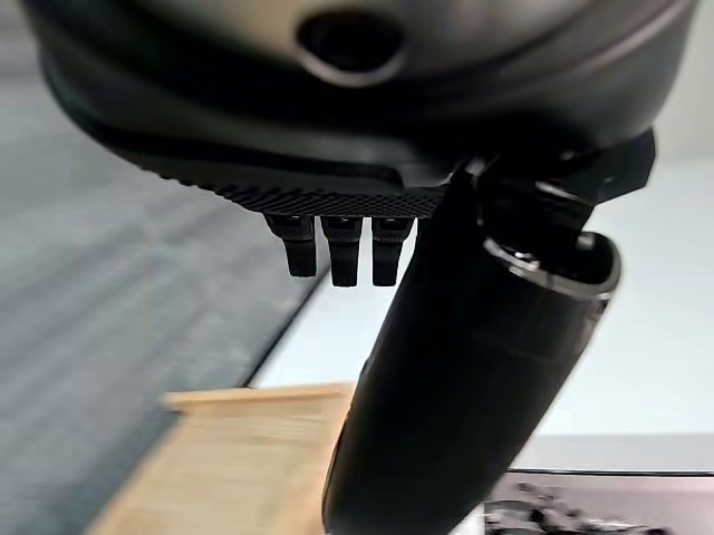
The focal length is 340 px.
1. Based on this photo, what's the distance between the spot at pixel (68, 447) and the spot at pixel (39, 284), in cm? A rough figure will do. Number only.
27
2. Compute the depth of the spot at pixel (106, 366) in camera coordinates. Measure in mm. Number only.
612
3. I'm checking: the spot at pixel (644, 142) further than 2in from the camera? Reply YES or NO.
YES
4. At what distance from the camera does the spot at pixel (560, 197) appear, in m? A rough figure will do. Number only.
0.06
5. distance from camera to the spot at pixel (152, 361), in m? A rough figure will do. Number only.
0.69
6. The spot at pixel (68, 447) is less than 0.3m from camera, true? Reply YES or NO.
NO
